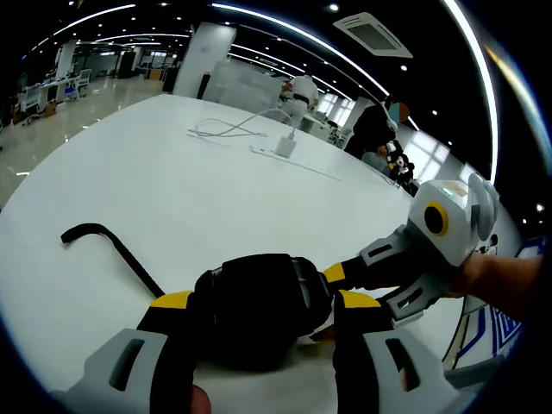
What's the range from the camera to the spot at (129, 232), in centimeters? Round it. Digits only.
14
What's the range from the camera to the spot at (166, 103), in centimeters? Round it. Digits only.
54
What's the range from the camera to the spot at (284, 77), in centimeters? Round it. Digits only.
505
